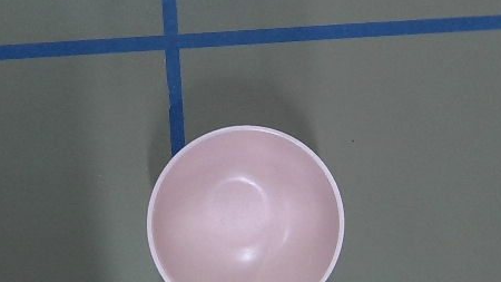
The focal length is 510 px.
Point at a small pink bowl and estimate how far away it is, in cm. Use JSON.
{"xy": [246, 216], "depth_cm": 35.6}
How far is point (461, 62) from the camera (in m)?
0.381
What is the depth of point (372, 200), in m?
0.384
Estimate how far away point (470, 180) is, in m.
0.384
